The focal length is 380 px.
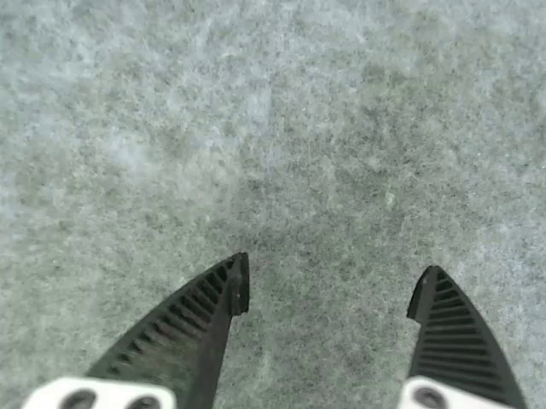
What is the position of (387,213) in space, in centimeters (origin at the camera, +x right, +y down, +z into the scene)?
(4.9, 0.4, 17.7)

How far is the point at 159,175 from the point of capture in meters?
0.165

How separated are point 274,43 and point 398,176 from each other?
0.271ft

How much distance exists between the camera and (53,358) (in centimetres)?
15.9

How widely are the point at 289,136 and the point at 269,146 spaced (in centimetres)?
1.0

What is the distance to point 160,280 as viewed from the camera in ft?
0.540

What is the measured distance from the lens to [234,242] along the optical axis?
16.6 cm

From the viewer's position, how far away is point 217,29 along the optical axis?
0.168 m

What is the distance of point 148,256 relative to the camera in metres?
0.164

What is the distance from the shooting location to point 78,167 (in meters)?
0.160

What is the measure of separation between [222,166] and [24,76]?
8.6cm

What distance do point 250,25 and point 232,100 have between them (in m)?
0.034

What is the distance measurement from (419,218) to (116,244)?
13.5 centimetres

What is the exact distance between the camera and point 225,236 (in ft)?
0.544

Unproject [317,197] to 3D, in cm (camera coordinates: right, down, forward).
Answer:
(1.7, -0.4, 17.2)

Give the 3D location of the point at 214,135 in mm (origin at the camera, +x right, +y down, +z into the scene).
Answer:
(-29, -30, 167)

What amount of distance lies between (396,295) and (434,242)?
0.031m

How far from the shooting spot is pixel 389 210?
6.95 inches
